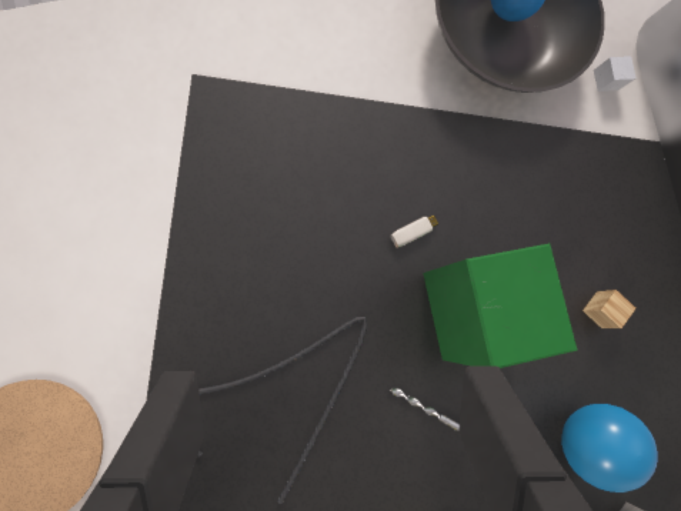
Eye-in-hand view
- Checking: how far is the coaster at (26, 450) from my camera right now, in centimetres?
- 29.5cm.
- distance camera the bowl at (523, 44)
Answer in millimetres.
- 399mm.
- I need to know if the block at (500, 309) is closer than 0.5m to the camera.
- Yes.
